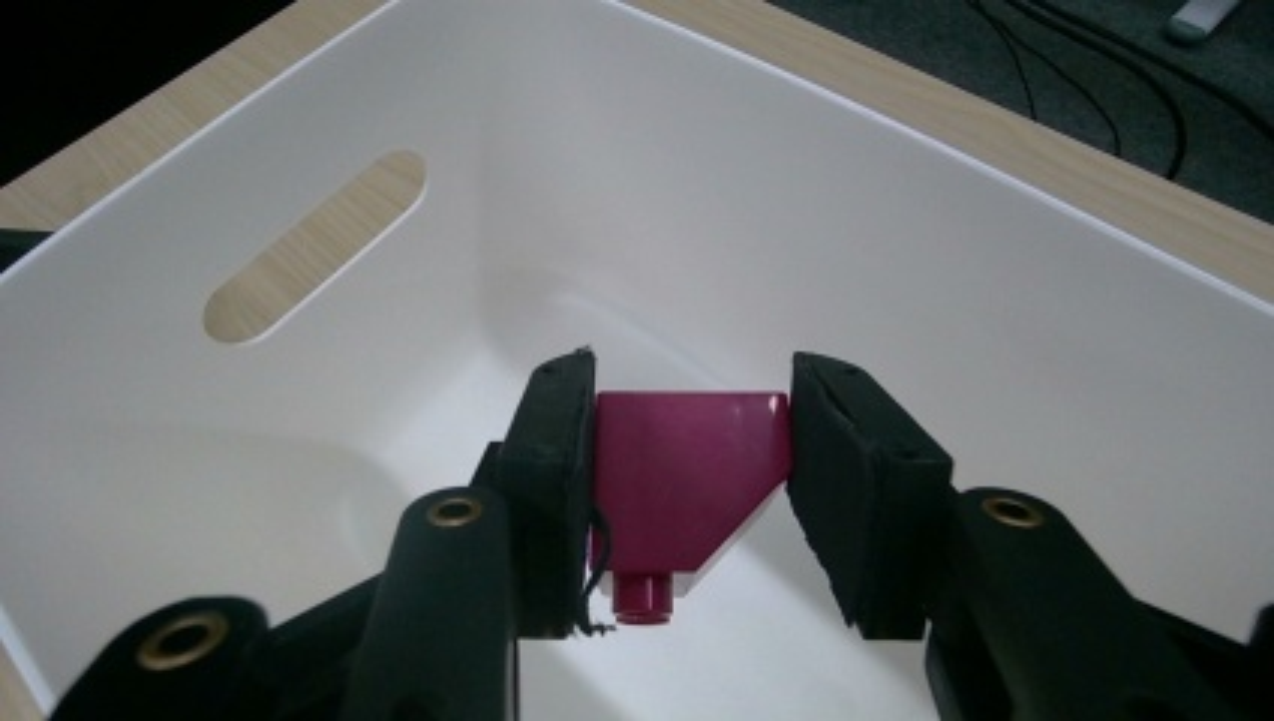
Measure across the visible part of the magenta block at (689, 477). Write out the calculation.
True span ≈ 3.1 cm
Opposite edges: (689, 392), (689, 590)
Span in the image = 590 - 392 = 198 px
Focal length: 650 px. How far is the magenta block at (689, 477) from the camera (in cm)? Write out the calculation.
Depth = focal length · true span / span in the image = 650 · 3.1 / 198 = 10.2 cm
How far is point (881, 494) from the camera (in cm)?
7.4
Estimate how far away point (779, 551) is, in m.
0.24
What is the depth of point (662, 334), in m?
0.28
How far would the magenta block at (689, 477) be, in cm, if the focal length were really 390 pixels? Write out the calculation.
Depth = focal length · true span / span in the image = 390 · 3.1 / 198 = 6.1 cm
